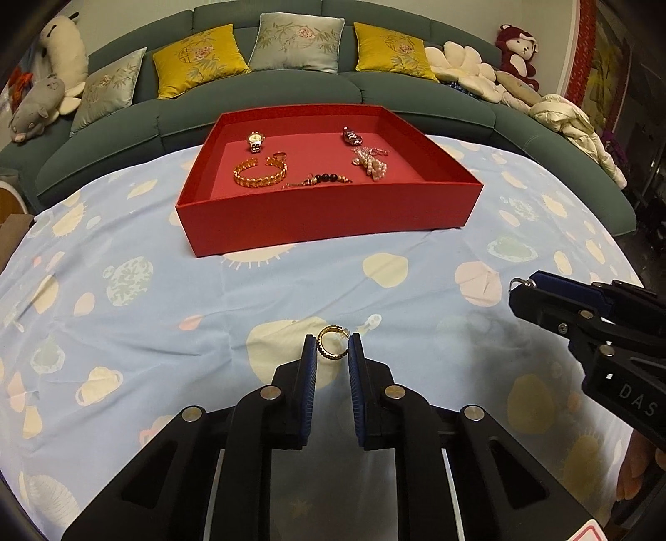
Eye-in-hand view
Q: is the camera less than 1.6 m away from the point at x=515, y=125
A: yes
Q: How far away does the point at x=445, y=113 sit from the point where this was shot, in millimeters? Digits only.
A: 802
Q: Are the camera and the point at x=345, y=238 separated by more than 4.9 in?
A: yes
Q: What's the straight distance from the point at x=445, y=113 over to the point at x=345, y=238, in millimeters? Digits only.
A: 974
